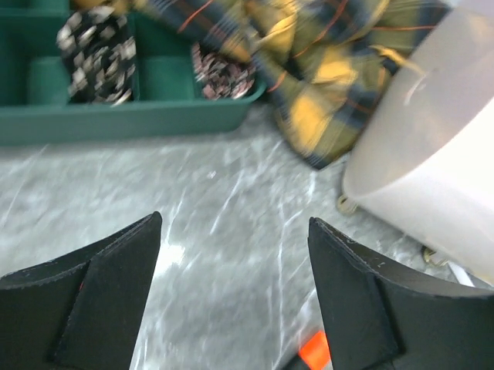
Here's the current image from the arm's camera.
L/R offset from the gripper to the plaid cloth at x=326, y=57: 0.098 m to the right
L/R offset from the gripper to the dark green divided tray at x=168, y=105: 0.065 m to the left
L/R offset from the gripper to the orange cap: 0.074 m to the right
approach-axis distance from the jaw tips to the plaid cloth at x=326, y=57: 0.262 m
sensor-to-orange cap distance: 0.297 m
